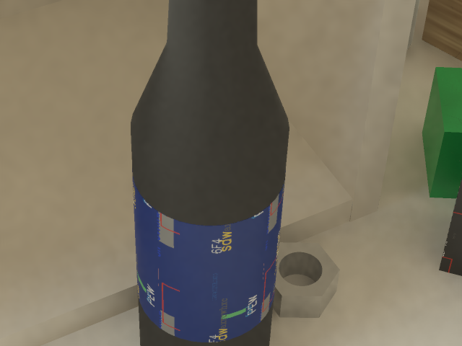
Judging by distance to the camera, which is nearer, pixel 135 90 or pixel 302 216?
pixel 302 216

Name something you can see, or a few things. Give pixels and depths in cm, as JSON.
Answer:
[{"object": "nut", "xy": [311, 267], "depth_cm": 56.5}]

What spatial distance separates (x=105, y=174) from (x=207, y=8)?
0.724ft

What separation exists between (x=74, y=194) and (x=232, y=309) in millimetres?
134

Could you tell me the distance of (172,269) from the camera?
1.523 feet

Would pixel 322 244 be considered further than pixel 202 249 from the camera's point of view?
Yes

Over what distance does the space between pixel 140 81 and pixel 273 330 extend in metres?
0.168

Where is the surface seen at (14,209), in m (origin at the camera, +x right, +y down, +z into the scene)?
(-0.106, 0.018, 0.573)

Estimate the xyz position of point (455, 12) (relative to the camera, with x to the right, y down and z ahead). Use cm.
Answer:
(12.7, -9.1, 66.6)

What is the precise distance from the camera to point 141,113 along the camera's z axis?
43.1 cm

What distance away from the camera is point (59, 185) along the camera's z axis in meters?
0.585

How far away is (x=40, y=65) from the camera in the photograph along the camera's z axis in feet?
2.120

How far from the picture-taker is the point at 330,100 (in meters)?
0.570

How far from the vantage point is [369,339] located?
1.795ft

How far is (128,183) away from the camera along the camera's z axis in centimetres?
58.8

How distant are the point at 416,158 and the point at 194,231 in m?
0.220

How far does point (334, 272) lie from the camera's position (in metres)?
0.552

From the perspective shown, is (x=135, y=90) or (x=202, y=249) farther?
(x=135, y=90)
